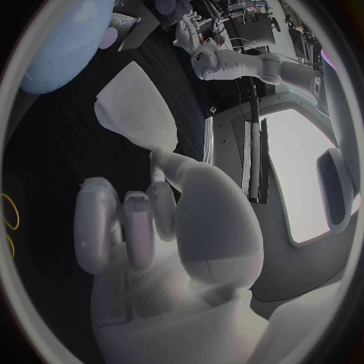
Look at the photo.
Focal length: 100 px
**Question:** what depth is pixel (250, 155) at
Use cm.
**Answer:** Pixel (250, 155) has a depth from the camera of 43 cm.

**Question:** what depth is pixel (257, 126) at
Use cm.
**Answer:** Pixel (257, 126) has a depth from the camera of 42 cm.

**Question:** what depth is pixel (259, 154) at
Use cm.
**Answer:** Pixel (259, 154) has a depth from the camera of 40 cm.

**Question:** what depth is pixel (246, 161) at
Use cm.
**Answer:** Pixel (246, 161) has a depth from the camera of 44 cm.

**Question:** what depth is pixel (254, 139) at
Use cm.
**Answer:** Pixel (254, 139) has a depth from the camera of 43 cm.

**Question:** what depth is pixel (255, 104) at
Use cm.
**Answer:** Pixel (255, 104) has a depth from the camera of 44 cm.

